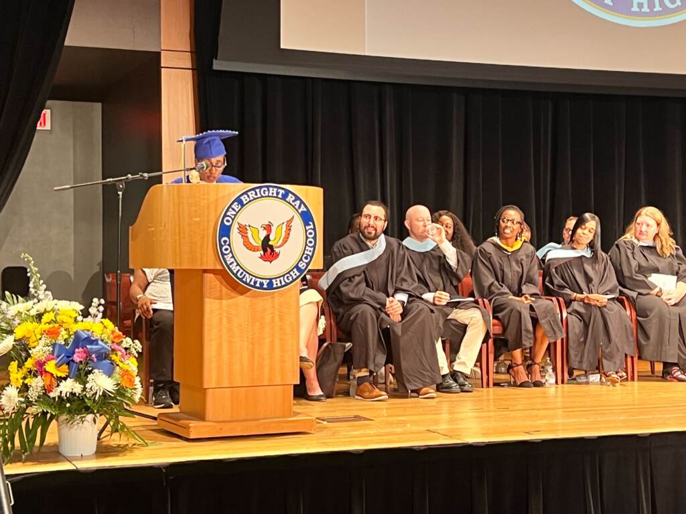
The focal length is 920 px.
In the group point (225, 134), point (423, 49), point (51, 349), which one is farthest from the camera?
point (423, 49)

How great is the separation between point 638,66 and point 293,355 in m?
5.01

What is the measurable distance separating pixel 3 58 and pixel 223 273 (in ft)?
11.3

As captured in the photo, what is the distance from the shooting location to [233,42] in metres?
6.83

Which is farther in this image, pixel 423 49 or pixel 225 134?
pixel 423 49

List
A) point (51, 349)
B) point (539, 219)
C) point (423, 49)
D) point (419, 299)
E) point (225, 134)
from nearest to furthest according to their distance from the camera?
1. point (51, 349)
2. point (225, 134)
3. point (419, 299)
4. point (423, 49)
5. point (539, 219)

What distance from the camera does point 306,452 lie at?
3318 mm

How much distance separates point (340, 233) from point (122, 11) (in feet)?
8.22

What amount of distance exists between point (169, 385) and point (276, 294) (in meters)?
1.74

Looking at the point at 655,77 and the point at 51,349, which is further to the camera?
the point at 655,77

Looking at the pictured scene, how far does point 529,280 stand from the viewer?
21.2 ft

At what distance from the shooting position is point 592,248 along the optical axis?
6648 millimetres

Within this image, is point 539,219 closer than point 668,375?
No

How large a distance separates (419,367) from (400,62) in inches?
106

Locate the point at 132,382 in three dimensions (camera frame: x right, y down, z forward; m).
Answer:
(-0.78, 0.46, 3.40)

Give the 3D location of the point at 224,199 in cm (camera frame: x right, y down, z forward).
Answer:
(-47, -23, 366)

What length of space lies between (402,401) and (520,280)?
1.62 m

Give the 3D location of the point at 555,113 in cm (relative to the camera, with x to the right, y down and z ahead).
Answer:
(198, -134, 859)

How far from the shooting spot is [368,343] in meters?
5.48

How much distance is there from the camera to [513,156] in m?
8.48

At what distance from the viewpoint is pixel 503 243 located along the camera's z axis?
21.1ft

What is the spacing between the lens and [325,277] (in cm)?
586

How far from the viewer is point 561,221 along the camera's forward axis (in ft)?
28.0
